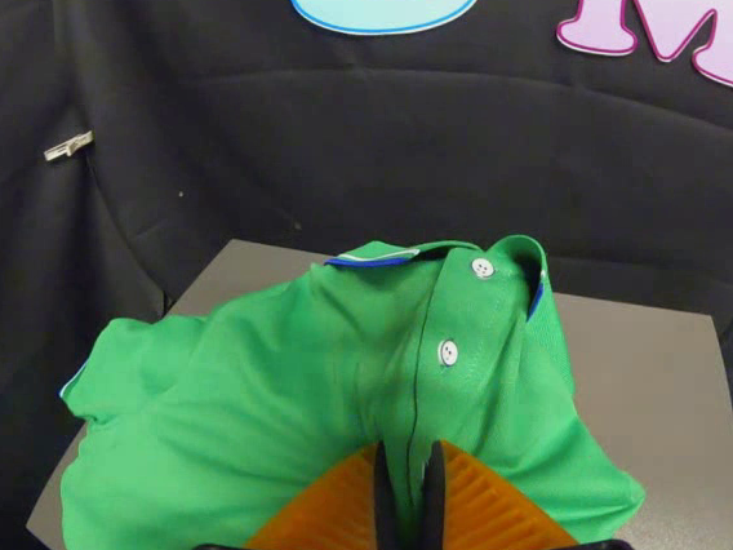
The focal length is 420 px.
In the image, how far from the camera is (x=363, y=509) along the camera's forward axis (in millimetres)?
96

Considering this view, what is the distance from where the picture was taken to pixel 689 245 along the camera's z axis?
0.657 m

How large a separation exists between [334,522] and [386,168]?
0.725 metres

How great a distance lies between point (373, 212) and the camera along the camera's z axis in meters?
0.837

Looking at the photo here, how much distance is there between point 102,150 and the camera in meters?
0.815

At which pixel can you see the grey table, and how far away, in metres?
(649,387), 0.203 metres

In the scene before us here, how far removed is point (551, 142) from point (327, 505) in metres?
0.685

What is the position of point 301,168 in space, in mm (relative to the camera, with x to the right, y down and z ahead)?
(-132, -239, 805)

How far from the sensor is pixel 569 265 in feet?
2.598

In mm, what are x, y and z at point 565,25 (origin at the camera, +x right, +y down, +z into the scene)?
(277, -423, 463)

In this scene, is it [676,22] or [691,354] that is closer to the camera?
[691,354]

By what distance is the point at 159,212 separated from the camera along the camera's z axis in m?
0.978

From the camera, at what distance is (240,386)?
0.176m

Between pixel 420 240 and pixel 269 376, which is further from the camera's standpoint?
pixel 420 240

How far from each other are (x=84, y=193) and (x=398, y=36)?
2.646 feet

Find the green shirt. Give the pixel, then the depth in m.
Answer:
(302, 415), 0.166 m

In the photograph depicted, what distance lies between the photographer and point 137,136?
83.1 centimetres

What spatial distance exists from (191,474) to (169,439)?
21mm

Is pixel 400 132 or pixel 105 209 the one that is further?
pixel 105 209
